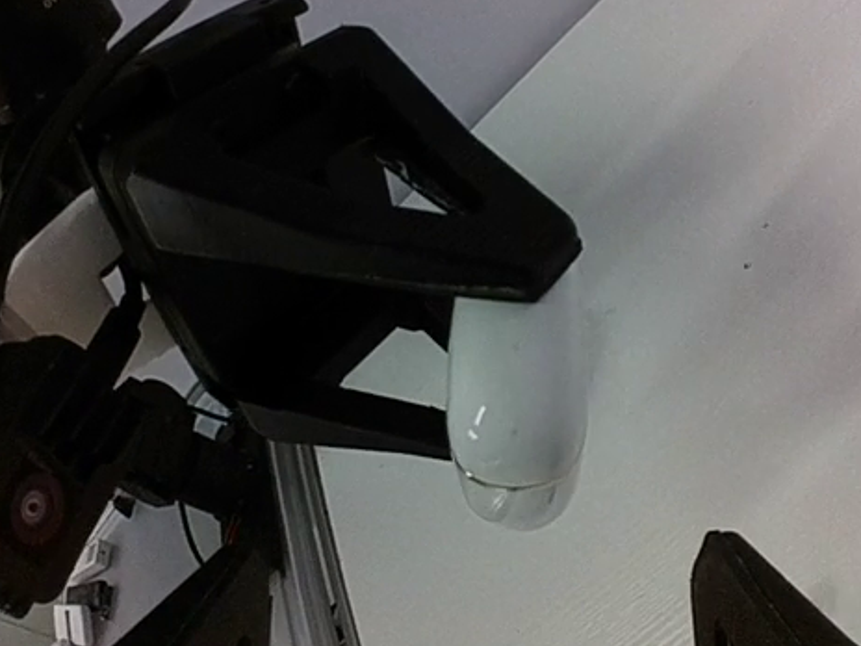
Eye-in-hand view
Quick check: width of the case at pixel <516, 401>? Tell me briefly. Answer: The case at pixel <516, 401>: about 2.2 centimetres.
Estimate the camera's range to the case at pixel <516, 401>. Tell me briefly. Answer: Estimated at 8.9 centimetres.
